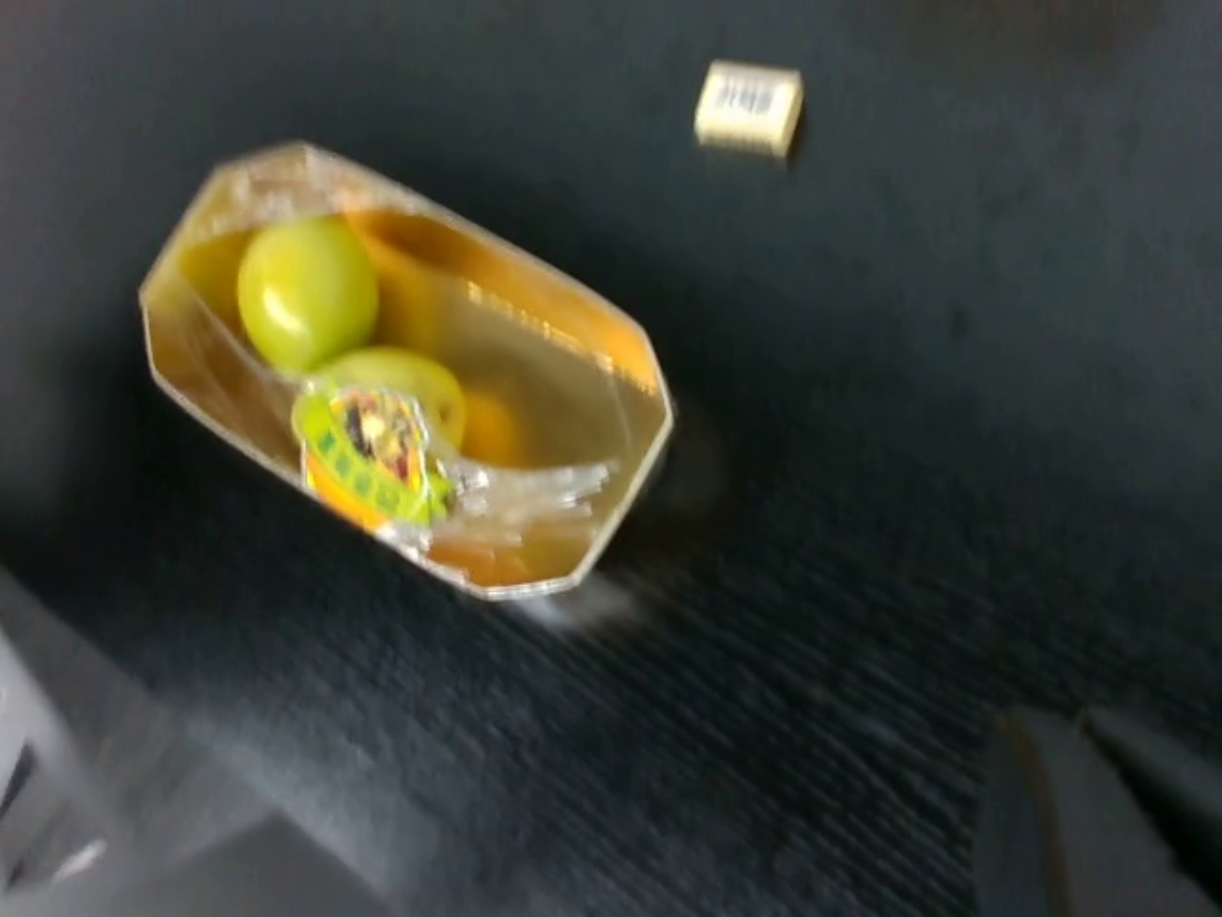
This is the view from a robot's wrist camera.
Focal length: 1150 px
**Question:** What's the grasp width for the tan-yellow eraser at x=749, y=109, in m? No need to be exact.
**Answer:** 0.04 m.

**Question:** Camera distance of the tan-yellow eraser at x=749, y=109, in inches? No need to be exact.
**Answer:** 16 in.

